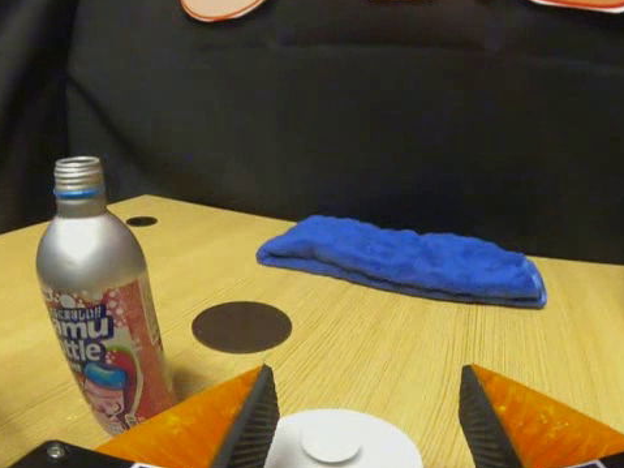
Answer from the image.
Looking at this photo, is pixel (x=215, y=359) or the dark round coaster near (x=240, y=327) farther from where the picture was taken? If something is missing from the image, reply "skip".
The dark round coaster near (x=240, y=327).

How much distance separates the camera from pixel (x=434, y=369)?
321 mm.

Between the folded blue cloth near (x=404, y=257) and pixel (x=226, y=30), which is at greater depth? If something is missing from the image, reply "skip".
Pixel (x=226, y=30).

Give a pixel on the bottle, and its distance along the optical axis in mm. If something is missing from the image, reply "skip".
(x=100, y=308), 182 mm

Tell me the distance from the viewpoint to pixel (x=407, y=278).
465 mm.

